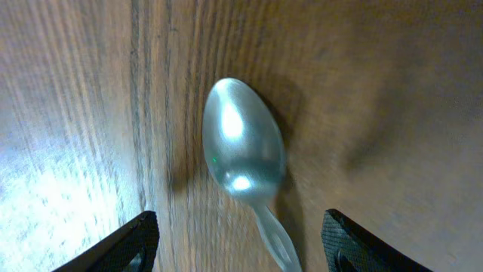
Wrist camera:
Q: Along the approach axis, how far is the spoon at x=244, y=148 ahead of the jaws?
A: 7 millimeters.
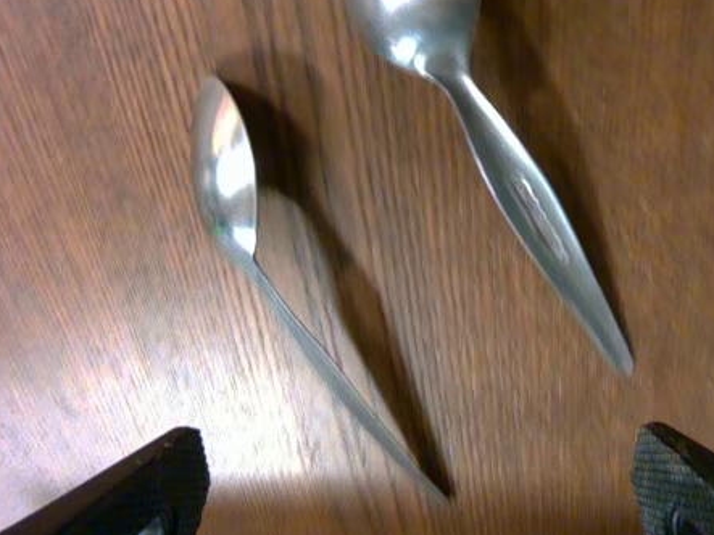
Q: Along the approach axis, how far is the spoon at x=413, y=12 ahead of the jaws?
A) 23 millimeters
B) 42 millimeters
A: B
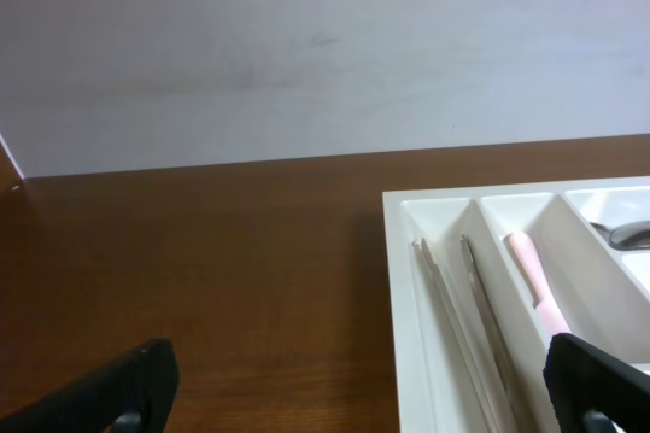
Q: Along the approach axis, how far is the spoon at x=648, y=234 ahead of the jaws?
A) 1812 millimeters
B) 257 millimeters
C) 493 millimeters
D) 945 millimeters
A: B
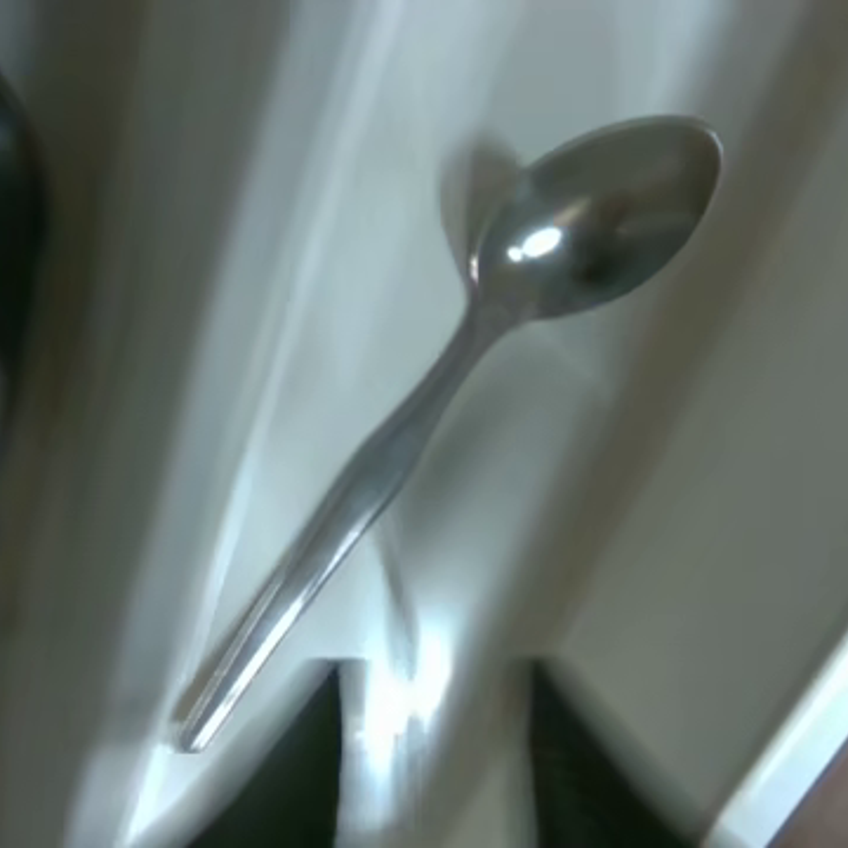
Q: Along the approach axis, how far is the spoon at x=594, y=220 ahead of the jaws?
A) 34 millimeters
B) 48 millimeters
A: B
